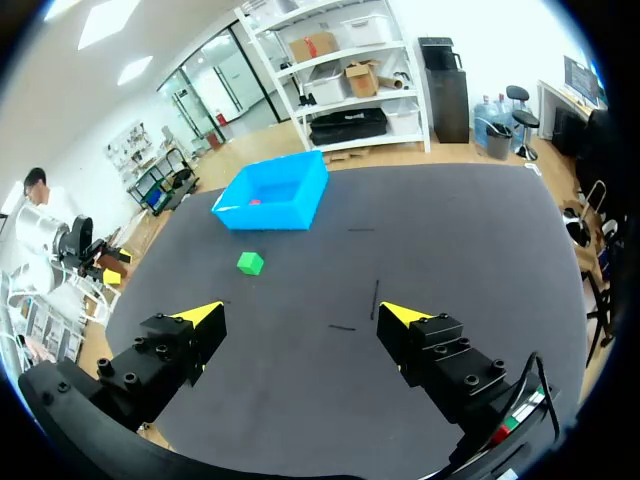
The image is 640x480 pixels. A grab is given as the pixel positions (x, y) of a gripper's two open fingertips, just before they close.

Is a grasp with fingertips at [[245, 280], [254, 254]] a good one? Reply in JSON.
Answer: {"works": true}

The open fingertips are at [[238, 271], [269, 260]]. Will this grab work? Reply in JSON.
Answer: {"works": true}

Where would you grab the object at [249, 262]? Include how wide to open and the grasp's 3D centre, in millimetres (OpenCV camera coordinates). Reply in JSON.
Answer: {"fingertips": [[239, 276], [268, 255]], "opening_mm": 68, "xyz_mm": [-100, 60, 374]}

